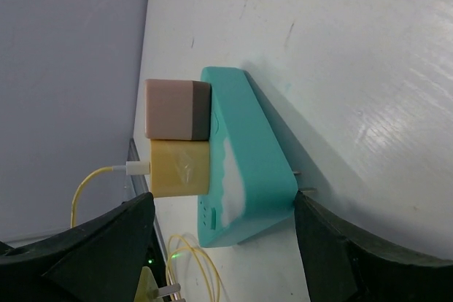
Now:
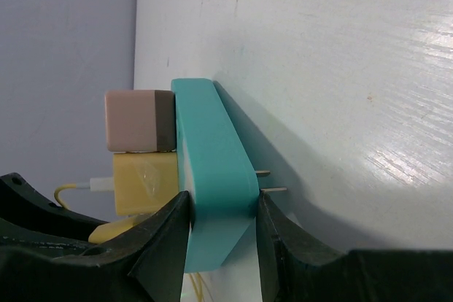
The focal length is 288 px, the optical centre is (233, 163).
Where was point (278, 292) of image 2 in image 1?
on the gripper
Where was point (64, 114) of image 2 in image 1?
[70, 64]
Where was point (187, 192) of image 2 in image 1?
moved
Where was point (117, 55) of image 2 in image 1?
[128, 2]
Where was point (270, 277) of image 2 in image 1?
on the gripper
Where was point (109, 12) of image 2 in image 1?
out of view
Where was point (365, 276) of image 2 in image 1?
on the gripper
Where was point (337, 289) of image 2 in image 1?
on the gripper
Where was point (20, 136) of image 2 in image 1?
[23, 83]
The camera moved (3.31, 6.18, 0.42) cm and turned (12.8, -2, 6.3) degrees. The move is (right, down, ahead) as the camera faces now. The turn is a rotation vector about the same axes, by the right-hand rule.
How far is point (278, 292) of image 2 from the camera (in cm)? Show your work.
Match in image 1: it moves with the camera, so can't triangulate
Depth by eye: about 6.7 cm
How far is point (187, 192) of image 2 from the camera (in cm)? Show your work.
Match in image 1: it moved, so can't triangulate
Depth by eye: about 14.2 cm
